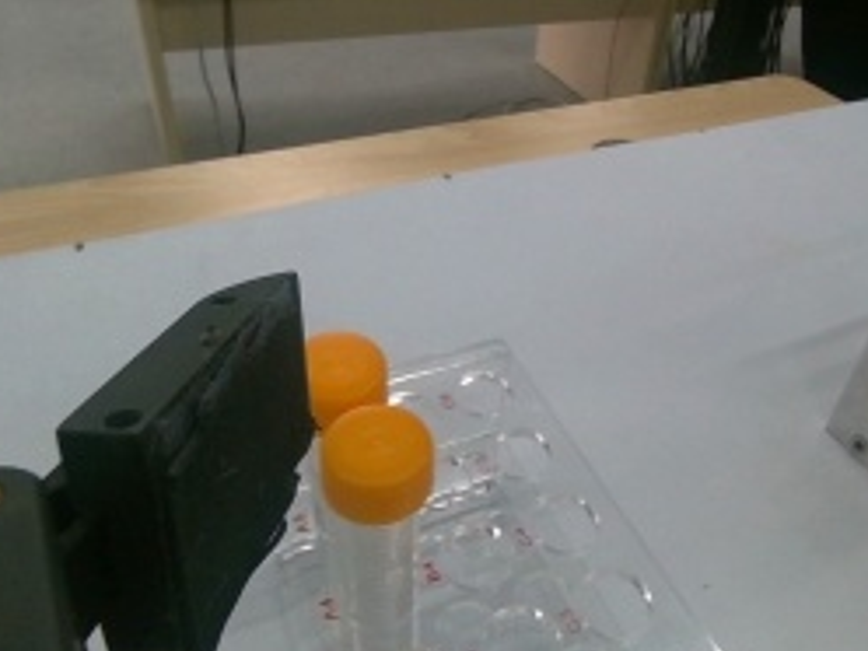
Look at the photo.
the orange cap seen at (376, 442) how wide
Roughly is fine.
19 millimeters.
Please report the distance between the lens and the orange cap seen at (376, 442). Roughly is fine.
140 millimeters.
